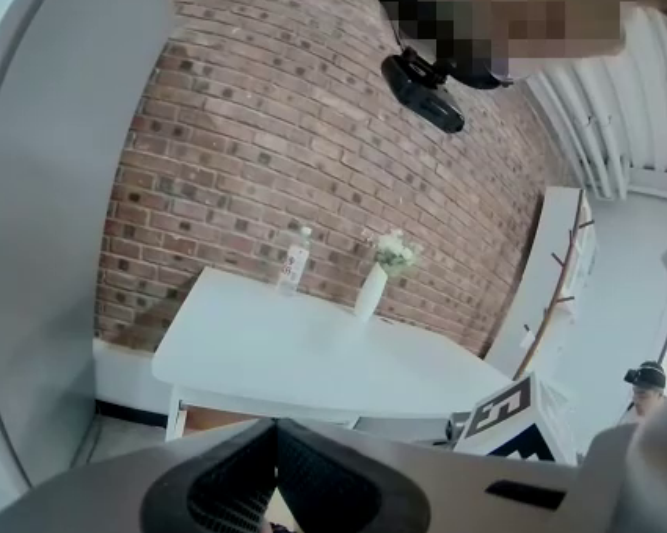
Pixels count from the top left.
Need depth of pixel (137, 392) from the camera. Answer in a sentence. The camera is 24.1 inches from pixel (137, 392).
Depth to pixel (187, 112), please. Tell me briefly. Estimated at 23.4 inches.
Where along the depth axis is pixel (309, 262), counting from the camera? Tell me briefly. Approximately 34.2 inches.
